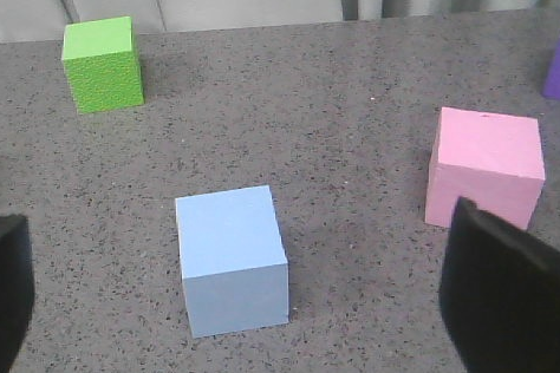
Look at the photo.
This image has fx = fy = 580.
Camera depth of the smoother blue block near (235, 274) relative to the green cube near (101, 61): closer.
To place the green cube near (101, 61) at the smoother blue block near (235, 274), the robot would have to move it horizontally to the right in the image.
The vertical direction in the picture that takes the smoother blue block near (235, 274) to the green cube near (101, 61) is up.
